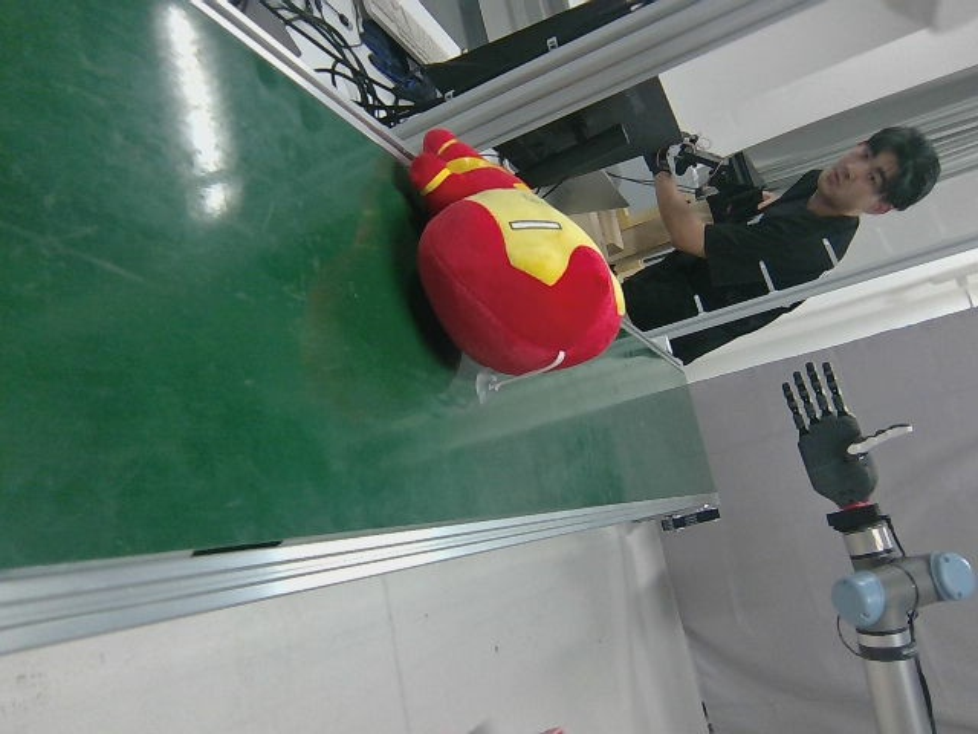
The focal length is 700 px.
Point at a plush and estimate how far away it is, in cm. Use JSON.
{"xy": [524, 291], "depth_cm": 42.5}
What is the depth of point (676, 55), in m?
0.613
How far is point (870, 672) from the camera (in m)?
1.076
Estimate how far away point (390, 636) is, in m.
0.669
